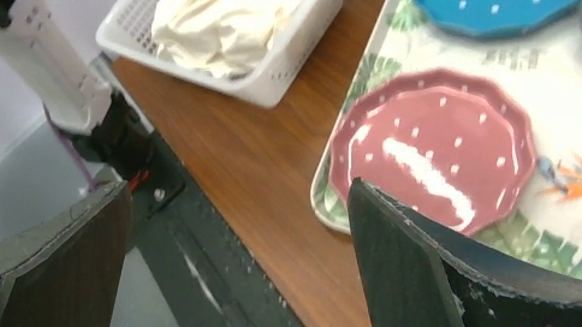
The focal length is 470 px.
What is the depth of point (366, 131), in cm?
52.8
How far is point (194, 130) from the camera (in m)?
0.68
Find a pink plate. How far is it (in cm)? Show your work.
Position in the image: (438, 137)
Opposite edges: (344, 119), (531, 173)
Span in the image = sqrt((531 - 344)**2 + (173 - 119)**2) = 195 px
Actual span ~ 19.1 cm
Depth = focal length * actual span / span in the image = 470 * 19.1 / 195 = 46.0 cm
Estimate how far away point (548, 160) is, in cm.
43.3
